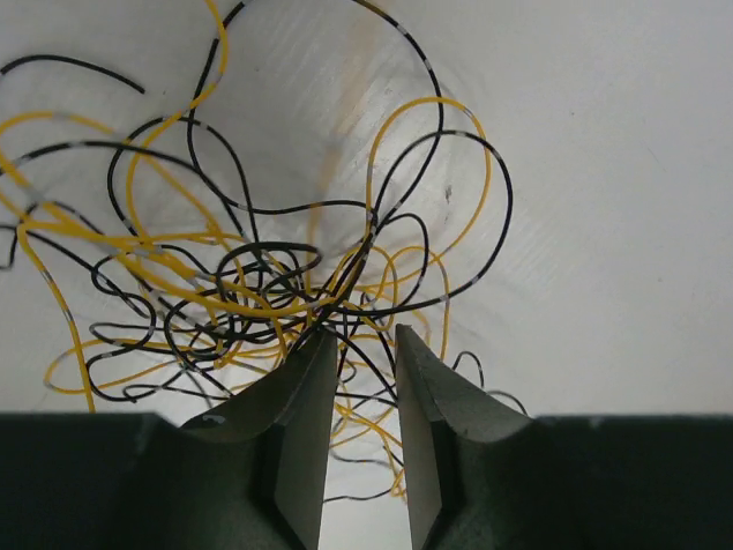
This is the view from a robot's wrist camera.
Tell me if the spot at pixel (x=109, y=67) is nearer to the camera than 70 mm.
A. Yes
B. No
Answer: B.
Estimate the camera's range to the spot at pixel (x=449, y=149).
A. 170 mm
B. 79 mm
C. 367 mm
Answer: A.
Please tell me the depth of the spot at pixel (x=695, y=398) as seen from the camera.
A. 300 mm
B. 2105 mm
C. 575 mm
D. 1100 mm
Answer: A.
What depth does the camera see the spot at pixel (x=578, y=399) at?
A. 273 mm
B. 463 mm
Answer: A.
distance from camera to the spot at pixel (x=234, y=117)?
A. 228 mm
B. 149 mm
Answer: B.
What's the camera depth reading for the spot at pixel (x=259, y=166)?
A. 331 mm
B. 159 mm
C. 37 mm
D. 77 mm
Answer: B.
At what distance from the camera does the spot at pixel (x=545, y=423) appear?
A. 110 mm
B. 33 mm
C. 60 mm
D. 18 mm
Answer: B.
Please give distance of the spot at pixel (x=109, y=67) from the spot at pixel (x=578, y=399).
A. 71 mm
B. 284 mm
C. 142 mm
D. 568 mm
Answer: B.
